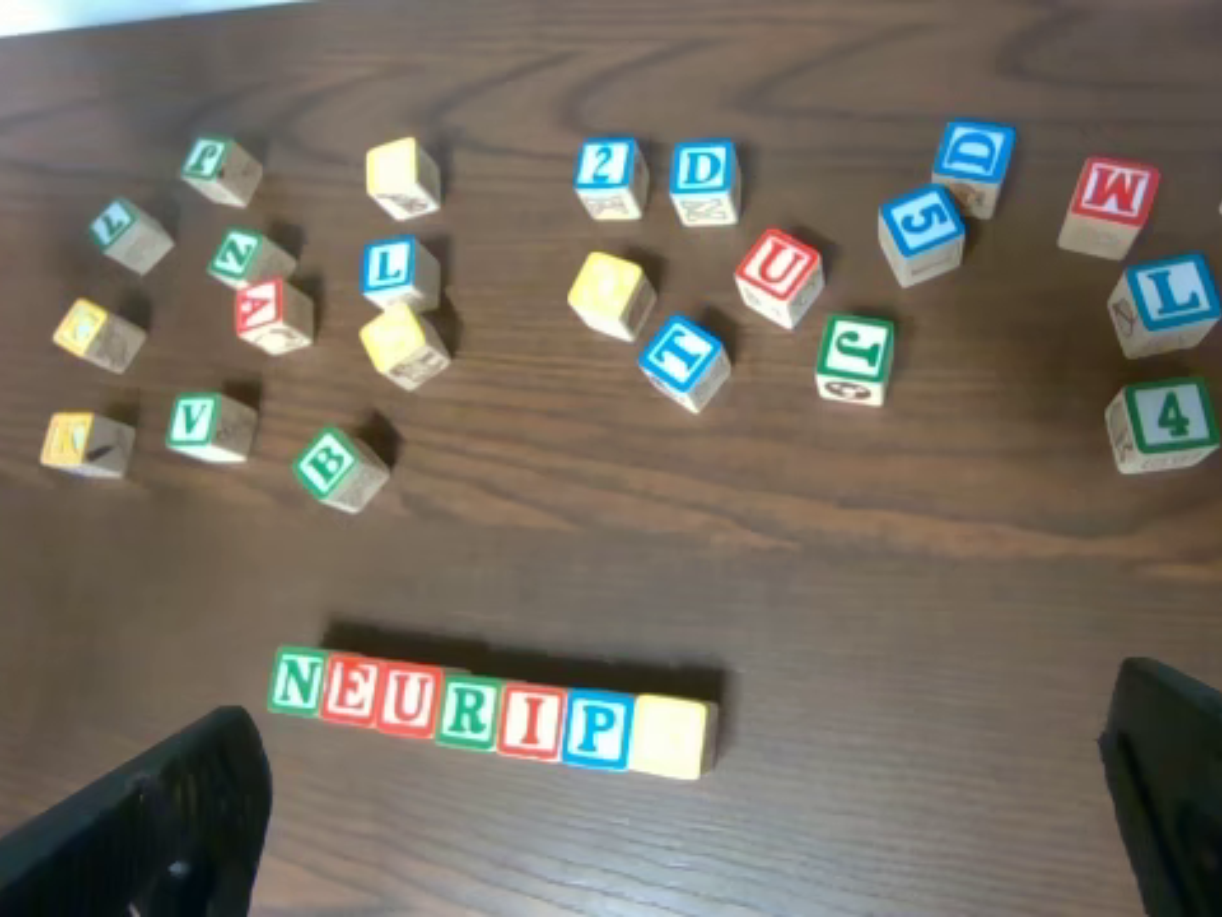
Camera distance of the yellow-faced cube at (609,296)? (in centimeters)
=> It's 40.4 cm away.
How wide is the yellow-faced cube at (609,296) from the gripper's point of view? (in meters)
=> My estimate is 0.039 m.
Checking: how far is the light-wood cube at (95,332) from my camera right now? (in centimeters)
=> About 48.7 cm.
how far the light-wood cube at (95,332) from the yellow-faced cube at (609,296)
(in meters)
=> approx 0.322 m
